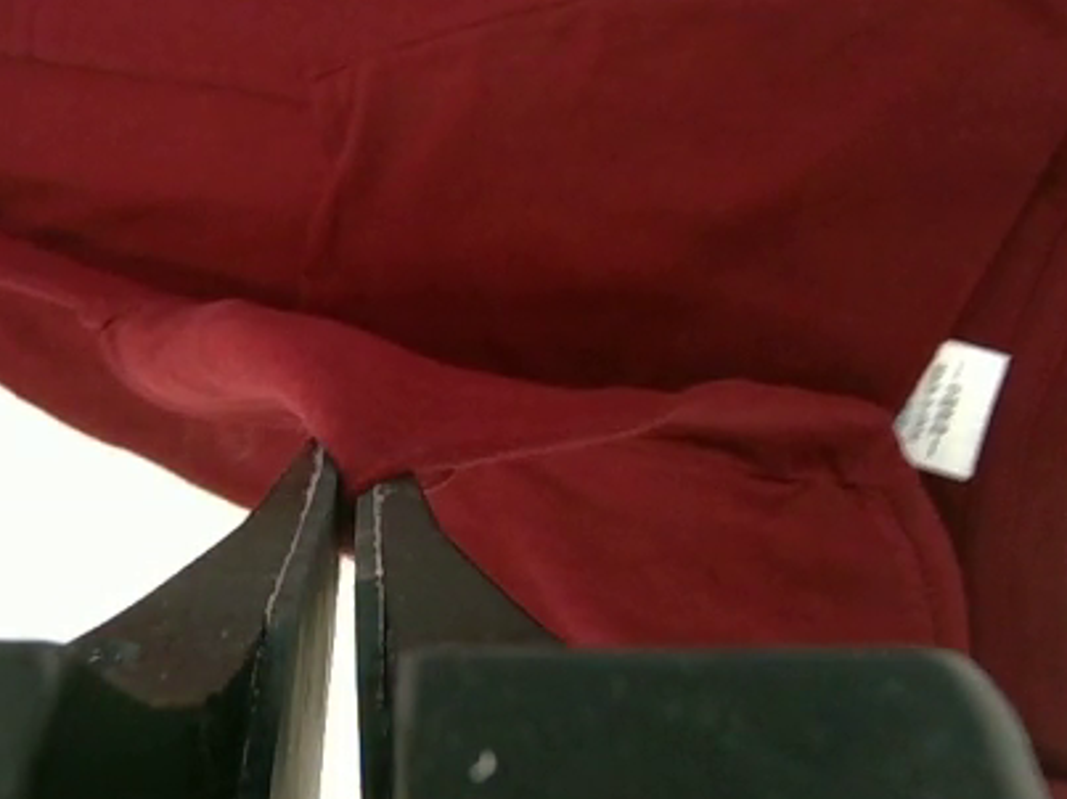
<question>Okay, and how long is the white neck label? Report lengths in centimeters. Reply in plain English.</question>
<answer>Judging from the image, the white neck label is about 3 cm long.</answer>
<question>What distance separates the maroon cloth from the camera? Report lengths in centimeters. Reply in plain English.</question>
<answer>In camera coordinates, the maroon cloth has a depth of 30 cm.</answer>
